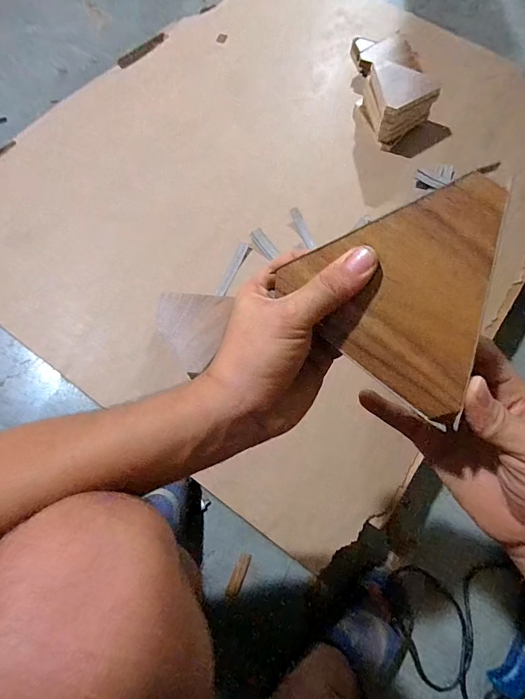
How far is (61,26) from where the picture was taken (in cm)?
108.0

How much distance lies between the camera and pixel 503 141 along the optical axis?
85.7cm

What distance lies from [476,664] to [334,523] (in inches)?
13.37

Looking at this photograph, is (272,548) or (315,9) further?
(315,9)

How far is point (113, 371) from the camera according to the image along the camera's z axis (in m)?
0.61

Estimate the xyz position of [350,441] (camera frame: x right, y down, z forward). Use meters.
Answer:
(0.135, 0.143, 0.587)

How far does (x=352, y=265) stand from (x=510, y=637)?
709mm

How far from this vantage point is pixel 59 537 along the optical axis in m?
0.19

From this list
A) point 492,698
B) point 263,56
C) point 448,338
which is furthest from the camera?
point 263,56

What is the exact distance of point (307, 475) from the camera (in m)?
0.56

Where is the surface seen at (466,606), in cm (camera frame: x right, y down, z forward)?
(33.3, 41.9, 62.1)

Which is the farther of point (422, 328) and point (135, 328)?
point (135, 328)

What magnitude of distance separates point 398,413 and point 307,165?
62.9 cm

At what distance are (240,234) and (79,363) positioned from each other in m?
0.36

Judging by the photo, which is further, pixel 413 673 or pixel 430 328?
pixel 413 673

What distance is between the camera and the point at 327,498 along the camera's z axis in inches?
21.88

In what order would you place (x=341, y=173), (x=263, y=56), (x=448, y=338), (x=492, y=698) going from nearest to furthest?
(x=448, y=338)
(x=492, y=698)
(x=341, y=173)
(x=263, y=56)

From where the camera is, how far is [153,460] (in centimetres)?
25.0

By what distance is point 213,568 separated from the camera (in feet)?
1.99

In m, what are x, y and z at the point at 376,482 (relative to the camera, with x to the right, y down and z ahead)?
(0.171, 0.199, 0.571)

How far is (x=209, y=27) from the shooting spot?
93.1 centimetres

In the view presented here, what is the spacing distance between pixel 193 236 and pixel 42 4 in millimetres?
1039
